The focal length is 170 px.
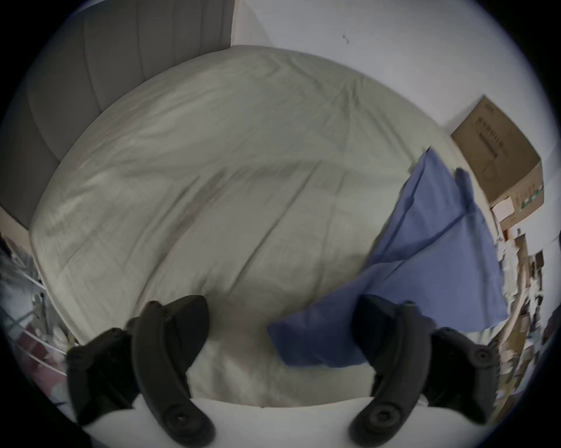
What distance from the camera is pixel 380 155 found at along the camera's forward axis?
7.03 inches

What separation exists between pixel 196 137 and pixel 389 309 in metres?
0.208

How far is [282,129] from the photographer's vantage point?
16.3cm

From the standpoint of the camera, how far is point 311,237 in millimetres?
123

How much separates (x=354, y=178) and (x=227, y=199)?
0.121 metres

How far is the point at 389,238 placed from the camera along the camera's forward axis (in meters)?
0.134

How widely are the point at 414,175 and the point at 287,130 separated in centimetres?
18.5

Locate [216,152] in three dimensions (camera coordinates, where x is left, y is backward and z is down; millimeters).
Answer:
(59, -138, -67)

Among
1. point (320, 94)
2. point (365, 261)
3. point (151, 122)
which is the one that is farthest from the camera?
point (320, 94)

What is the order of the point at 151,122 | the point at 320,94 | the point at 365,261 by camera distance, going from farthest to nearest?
the point at 320,94
the point at 151,122
the point at 365,261

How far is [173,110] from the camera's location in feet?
0.517

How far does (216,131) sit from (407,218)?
0.732ft

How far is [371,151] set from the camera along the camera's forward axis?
17.8cm

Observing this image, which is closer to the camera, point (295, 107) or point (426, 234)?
point (426, 234)

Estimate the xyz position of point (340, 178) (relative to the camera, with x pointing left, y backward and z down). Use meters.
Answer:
(-0.057, -0.148, -0.045)

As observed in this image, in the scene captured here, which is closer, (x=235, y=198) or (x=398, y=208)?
(x=235, y=198)

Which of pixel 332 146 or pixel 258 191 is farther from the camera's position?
pixel 332 146

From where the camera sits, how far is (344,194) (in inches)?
5.58

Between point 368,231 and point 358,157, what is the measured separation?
0.295 ft

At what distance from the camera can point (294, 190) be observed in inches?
5.33

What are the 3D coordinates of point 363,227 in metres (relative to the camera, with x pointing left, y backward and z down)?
(-0.073, -0.134, 0.002)

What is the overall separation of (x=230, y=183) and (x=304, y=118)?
0.133 metres

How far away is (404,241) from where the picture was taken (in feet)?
0.442
